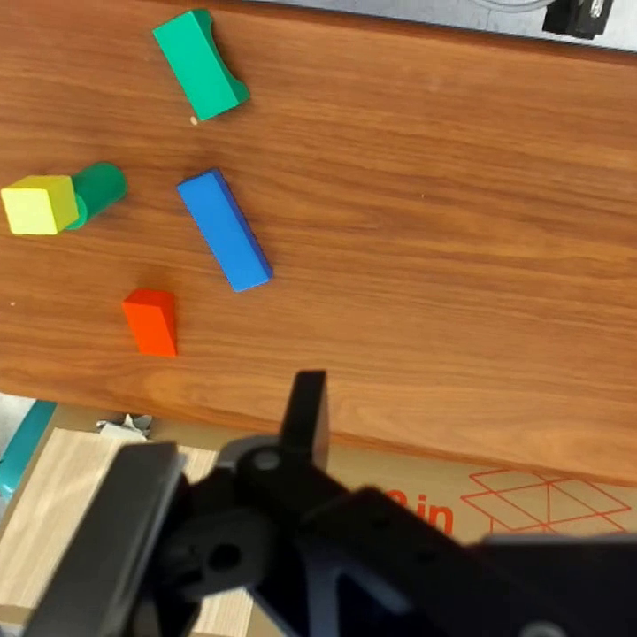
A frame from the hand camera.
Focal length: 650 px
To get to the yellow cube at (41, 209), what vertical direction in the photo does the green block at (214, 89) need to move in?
Down.
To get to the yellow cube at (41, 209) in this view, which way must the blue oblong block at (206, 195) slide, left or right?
Left.
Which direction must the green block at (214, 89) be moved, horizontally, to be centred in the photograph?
Right.
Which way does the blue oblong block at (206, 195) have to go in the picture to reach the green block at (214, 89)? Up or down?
Up.
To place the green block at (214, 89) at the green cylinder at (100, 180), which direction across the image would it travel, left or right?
Left.
